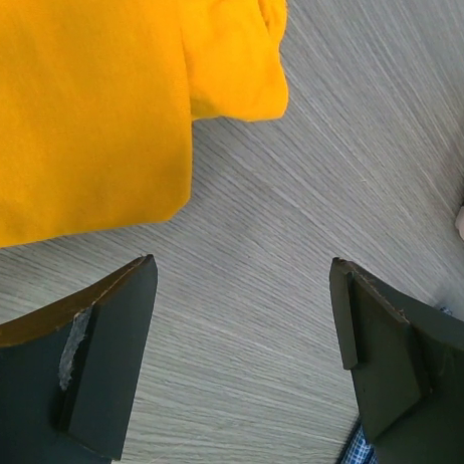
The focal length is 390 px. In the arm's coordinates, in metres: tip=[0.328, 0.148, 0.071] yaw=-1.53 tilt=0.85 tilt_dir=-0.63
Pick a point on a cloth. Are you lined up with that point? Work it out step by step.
Cloth: at (70, 87)
Going straight down, the gripper lands at: (178, 235)
Error right in the image: about -0.046 m
Error up in the image: about 0.066 m
Image right, in the arm's axes = (cos(yaw), sin(yaw)) = (cos(-1.53), sin(-1.53)) = (0.041, -0.999)
Image up, in the arm's axes = (-sin(yaw), cos(yaw)) = (0.999, 0.041)
Move = error right * image right + error up * image up = -0.046 * (0.041, -0.999) + 0.066 * (0.999, 0.041) = (0.064, 0.049) m
Target = tip + move = (0.328, 0.148) + (0.064, 0.049) = (0.392, 0.197) m
Length of the move = sqrt(0.064^2 + 0.049^2) = 0.081 m
Lined up (within 0.02 m)? 0.081 >= 0.02, so no
